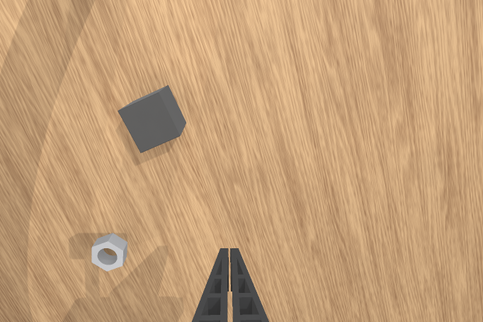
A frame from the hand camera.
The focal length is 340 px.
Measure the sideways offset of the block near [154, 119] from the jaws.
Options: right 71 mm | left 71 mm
left 71 mm

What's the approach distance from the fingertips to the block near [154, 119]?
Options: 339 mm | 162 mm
162 mm

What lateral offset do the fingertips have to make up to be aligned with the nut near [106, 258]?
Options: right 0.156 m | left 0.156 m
left 0.156 m

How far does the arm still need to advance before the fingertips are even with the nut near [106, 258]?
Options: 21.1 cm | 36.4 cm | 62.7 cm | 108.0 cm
21.1 cm

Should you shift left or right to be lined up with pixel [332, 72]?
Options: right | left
right

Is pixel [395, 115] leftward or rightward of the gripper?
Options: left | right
right

